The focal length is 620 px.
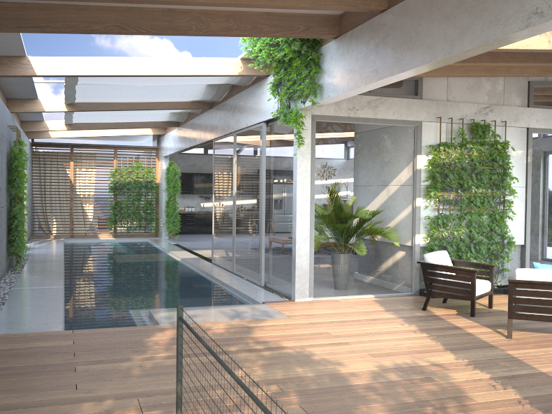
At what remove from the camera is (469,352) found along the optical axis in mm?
5999

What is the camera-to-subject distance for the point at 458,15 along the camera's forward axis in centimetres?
514

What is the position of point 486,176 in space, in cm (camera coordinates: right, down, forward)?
(327, -47, 959)

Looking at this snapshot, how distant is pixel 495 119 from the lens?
9.79 m

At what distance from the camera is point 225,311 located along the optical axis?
7969mm

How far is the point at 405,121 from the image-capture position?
30.4ft

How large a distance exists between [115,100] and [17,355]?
7637 millimetres

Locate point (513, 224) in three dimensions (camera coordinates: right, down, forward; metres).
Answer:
(3.85, 0.28, 9.98)

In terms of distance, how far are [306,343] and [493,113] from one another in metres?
5.48

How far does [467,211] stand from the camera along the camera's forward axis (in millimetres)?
9521

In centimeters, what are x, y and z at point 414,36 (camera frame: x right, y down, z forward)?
(130, -160, 579)

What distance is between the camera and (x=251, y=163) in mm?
10887

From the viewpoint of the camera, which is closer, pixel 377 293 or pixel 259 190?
pixel 377 293

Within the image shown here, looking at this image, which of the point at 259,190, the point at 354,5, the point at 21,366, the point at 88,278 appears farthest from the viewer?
the point at 88,278

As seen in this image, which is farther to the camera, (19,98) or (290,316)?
(19,98)

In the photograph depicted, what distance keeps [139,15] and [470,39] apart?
3539 millimetres

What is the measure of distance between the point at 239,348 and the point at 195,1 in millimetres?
3303

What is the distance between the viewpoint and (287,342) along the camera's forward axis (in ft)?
20.7

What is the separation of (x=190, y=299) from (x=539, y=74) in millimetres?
6315

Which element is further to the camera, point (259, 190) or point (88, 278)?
point (88, 278)

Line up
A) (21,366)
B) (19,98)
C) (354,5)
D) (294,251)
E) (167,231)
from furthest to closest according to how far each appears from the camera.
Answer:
(167,231) > (19,98) > (294,251) > (354,5) > (21,366)

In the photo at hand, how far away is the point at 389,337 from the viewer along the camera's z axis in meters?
6.59

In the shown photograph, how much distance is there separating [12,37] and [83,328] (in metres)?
3.66
